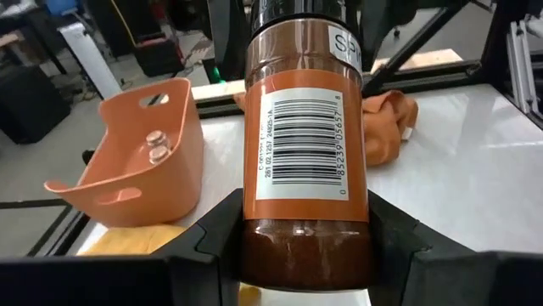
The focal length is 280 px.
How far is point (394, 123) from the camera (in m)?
0.414
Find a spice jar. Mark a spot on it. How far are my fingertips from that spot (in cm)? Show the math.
Where the fingertips would meet: at (298, 203), depth: about 11.0 cm
Spice jar: at (308, 254), depth: about 7.2 cm
Ahead = object depth - fingertip depth = 7.2 - 11.0 = -3.8 cm
Right of the fingertips: about -0.1 cm
Down from the fingertips: about 0.7 cm
Distance = sqrt(ahead^2 + right^2 + down^2) = sqrt((-3.8)^2 + (-0.1)^2 + 0.7^2) = 3.9 cm
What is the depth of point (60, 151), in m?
2.503
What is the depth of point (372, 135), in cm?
42.1
